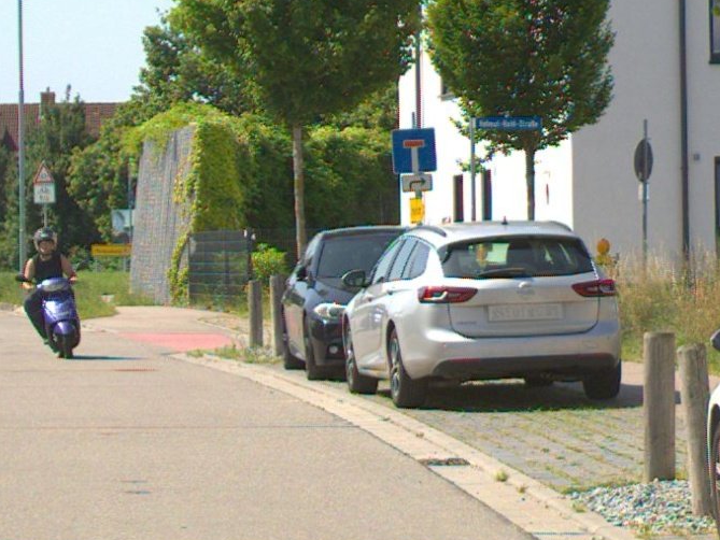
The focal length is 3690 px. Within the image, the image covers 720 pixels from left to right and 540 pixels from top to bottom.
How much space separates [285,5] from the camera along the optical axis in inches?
1632

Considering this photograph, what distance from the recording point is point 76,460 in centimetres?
2401

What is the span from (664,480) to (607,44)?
2917 centimetres

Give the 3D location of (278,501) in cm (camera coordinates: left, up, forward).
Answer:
(45, -127, 2029)

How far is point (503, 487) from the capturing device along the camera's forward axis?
21733mm

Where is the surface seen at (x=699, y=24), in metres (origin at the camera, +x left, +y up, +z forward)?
(-5.49, 3.96, 59.66)

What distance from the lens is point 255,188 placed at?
74.9 m

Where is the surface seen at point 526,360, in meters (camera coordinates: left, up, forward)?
(-1.31, -0.71, 29.02)

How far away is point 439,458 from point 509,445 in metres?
0.74

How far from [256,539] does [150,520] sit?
56.7 inches

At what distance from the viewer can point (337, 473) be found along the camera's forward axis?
22772 millimetres

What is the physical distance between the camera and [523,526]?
61.6 ft

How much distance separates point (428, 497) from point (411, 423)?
24.3 ft

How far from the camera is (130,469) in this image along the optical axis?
23.0m

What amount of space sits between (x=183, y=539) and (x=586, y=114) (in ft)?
108

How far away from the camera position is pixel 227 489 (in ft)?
69.3

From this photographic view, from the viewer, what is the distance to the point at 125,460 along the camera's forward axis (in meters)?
24.0
